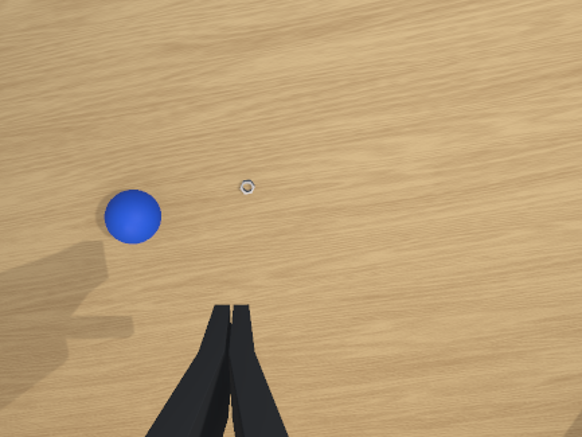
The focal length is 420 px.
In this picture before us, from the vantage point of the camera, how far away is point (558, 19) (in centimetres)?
27.9

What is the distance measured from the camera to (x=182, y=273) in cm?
33.7

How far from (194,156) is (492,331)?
28.5 centimetres

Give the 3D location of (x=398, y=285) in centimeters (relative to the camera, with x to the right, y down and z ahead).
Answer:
(8.6, 5.4, 34.9)

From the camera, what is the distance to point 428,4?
27.1 cm

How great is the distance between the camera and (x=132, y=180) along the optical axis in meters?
0.306

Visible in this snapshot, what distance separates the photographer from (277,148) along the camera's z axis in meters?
0.302

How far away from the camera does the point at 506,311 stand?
0.361 meters

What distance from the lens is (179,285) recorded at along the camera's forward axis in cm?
34.1

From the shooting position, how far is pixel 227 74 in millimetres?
281

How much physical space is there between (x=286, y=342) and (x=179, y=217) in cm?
14.4

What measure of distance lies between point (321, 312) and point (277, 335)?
4.4 cm

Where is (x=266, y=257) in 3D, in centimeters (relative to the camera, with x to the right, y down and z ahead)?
(-2.0, 3.1, 33.5)

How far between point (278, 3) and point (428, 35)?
10.1 centimetres
